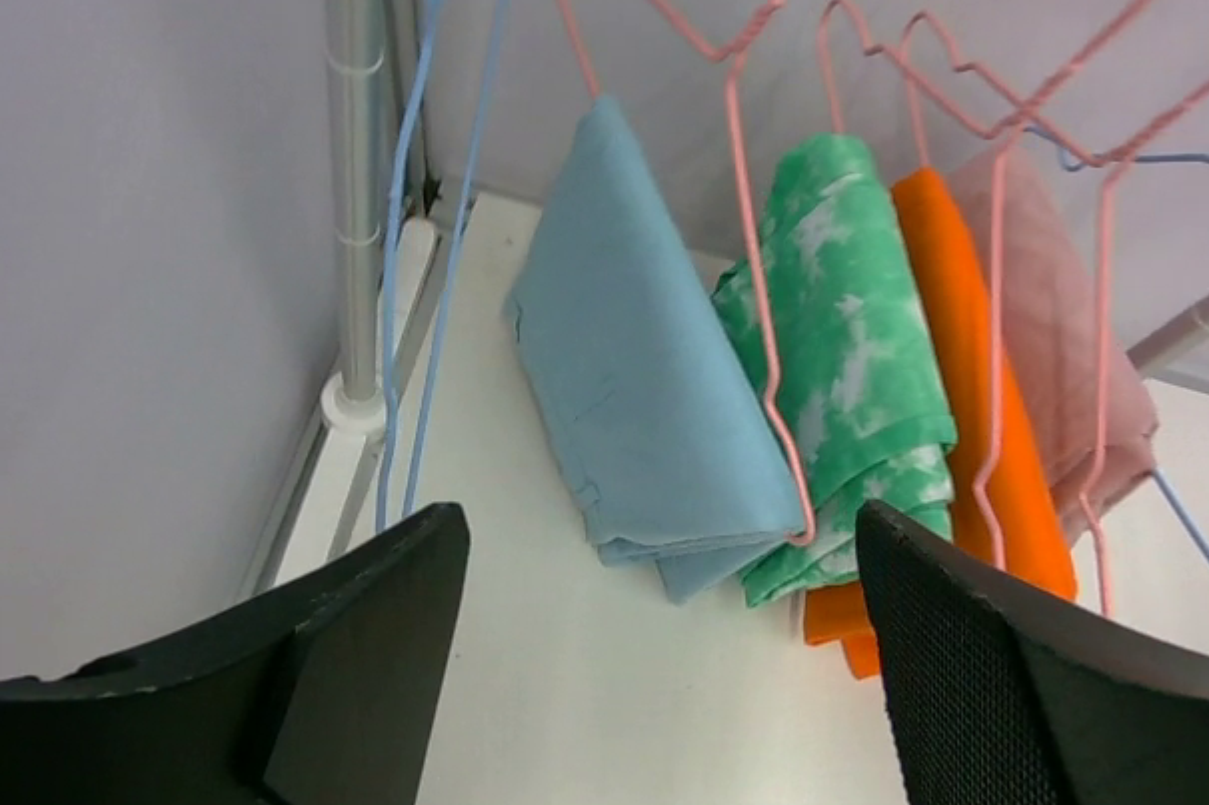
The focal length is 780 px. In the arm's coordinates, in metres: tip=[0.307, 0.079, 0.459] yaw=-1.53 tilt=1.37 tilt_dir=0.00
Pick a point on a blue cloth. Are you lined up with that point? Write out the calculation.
Blue cloth: pixel (668, 454)
Spot straight below the gripper: (530, 753)
Offset right in the picture ~ 0.055 m
Offset up in the picture ~ 0.136 m
Picture right, in the arm's axes = (cos(yaw), sin(yaw)) = (cos(-1.53), sin(-1.53)) = (0.041, -0.999)
Picture up, in the arm's axes = (-sin(yaw), cos(yaw)) = (0.999, 0.041)
Move = offset right * picture right + offset up * picture up = 0.055 * (0.041, -0.999) + 0.136 * (0.999, 0.041) = (0.138, -0.049) m
New position = tip + move = (0.307, 0.079) + (0.138, -0.049) = (0.445, 0.030) m
Length of the move = sqrt(0.138**2 + (-0.049)**2) = 0.146 m
Lined up (within 0.02 m)? 0.146 >= 0.02, so no
